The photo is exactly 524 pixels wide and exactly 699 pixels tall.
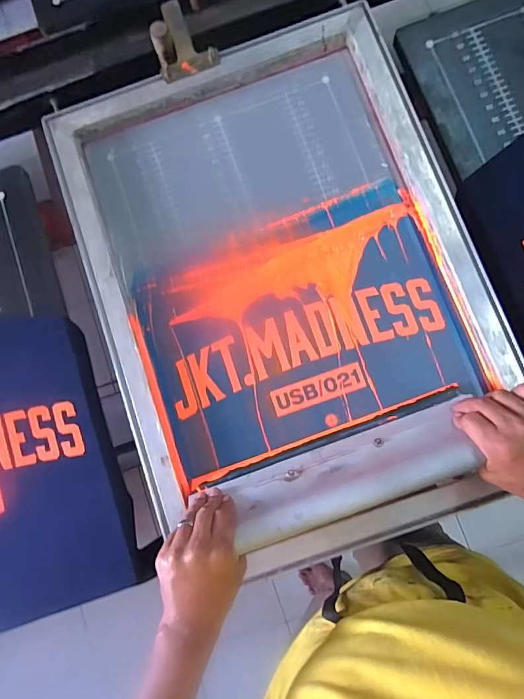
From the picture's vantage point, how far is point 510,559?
127.7cm

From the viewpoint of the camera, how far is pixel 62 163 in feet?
1.932

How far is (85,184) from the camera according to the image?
1.924ft

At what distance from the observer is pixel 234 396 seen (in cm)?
52.7

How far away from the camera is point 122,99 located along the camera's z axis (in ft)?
2.008

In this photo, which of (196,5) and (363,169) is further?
(196,5)

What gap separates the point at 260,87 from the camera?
0.625m

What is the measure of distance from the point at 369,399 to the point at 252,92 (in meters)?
0.458

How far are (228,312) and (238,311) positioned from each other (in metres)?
0.014

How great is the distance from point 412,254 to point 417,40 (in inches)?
12.25

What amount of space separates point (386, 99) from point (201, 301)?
35.4 centimetres

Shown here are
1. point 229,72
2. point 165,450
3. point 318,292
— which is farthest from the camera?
point 229,72

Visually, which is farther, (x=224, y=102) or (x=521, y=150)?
(x=224, y=102)

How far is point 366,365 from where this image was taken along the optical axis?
0.519m

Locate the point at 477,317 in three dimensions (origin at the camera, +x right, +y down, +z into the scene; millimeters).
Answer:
(260, -34, 500)

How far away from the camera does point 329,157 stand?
1.936 feet

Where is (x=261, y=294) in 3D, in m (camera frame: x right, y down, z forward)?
(0.000, -0.066, 0.551)

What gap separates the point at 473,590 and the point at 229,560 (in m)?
0.279

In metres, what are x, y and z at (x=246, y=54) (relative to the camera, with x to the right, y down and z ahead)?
(-0.019, -0.388, 0.606)

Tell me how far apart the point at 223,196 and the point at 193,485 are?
38.3cm

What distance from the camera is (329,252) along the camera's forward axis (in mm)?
556

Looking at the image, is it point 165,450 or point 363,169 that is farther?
point 363,169

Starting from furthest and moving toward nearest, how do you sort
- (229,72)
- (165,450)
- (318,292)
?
(229,72) > (318,292) > (165,450)
